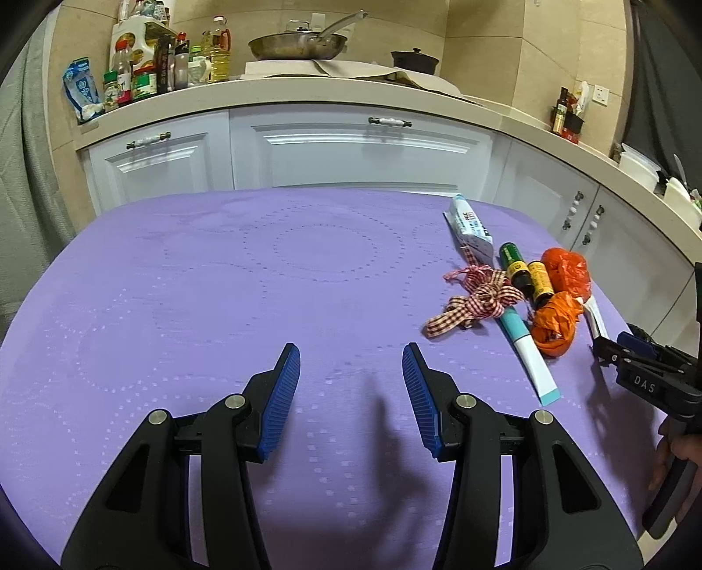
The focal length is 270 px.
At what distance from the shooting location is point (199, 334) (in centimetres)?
17.0

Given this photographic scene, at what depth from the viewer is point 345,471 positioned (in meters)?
0.116

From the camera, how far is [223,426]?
64 millimetres

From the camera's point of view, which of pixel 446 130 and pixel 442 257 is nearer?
pixel 442 257

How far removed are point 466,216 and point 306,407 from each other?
0.272 metres

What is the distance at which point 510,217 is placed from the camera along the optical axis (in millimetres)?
383

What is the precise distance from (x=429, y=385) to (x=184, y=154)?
67.1cm

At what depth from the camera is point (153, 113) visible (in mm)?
385

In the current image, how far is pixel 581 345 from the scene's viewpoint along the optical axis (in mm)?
189

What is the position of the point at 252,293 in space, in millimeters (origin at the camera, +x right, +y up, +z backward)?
(-80, -8, -207)

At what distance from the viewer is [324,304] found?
207 mm

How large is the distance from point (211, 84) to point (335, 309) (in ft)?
1.871

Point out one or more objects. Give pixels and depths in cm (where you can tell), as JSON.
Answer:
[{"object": "dark pot", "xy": [415, 59], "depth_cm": 70.0}, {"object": "pan", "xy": [298, 44]}]

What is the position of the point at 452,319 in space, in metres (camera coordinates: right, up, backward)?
(0.071, -0.026, -0.186)

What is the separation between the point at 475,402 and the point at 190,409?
5.96 inches

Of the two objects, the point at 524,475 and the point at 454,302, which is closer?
the point at 524,475

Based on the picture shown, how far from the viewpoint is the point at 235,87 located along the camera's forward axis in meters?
0.429

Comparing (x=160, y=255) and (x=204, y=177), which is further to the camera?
(x=204, y=177)
